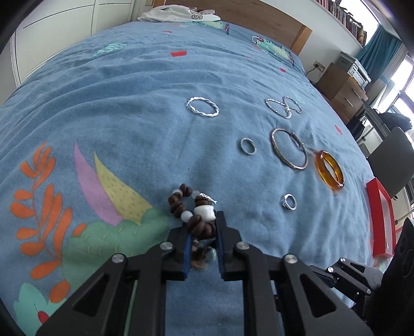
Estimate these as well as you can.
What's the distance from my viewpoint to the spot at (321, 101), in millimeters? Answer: Roughly 546 mm.
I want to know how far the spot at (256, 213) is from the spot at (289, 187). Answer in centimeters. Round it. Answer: 6 cm
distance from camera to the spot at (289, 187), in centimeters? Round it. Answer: That's 16 cm.
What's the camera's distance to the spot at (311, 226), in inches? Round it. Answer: 6 in.
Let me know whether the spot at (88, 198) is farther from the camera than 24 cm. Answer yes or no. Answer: no
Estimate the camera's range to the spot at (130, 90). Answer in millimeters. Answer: The depth is 164 mm.
